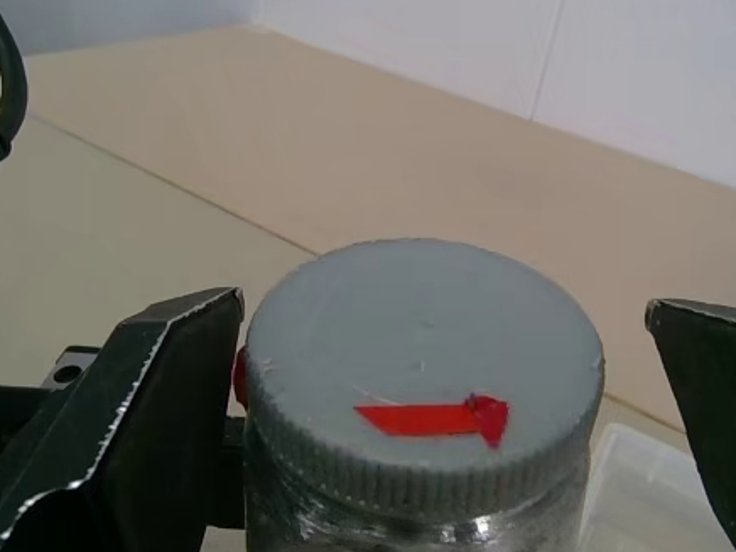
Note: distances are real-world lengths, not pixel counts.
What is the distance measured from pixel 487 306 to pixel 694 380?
2.9 centimetres

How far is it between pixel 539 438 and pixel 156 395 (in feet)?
0.128

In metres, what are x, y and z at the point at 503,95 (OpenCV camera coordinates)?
(0.156, -0.206, 0.745)

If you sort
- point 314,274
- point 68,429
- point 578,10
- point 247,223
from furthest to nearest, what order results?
1. point 578,10
2. point 247,223
3. point 314,274
4. point 68,429

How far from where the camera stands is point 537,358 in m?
0.079

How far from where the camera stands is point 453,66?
2.505ft

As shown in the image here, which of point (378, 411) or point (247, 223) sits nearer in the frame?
point (378, 411)

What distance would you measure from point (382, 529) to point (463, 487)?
1.1 cm

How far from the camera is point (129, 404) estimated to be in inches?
2.52

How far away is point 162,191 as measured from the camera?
0.451m

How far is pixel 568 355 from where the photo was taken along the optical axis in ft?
0.261

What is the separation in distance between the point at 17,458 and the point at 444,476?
0.128ft

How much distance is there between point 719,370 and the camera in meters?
0.080

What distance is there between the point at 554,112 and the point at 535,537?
2.324 feet

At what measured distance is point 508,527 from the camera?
7.1 centimetres

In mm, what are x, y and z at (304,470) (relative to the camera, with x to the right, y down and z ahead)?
(-7, 20, 71)

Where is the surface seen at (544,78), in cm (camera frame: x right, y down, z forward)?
(19.5, -21.8, 71.6)

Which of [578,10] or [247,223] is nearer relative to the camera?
[247,223]

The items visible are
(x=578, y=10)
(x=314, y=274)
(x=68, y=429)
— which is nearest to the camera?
(x=68, y=429)

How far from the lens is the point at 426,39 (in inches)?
30.23

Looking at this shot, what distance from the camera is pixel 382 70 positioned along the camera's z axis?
81.9cm

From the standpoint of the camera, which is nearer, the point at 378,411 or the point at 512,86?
the point at 378,411

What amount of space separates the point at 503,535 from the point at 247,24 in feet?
2.985
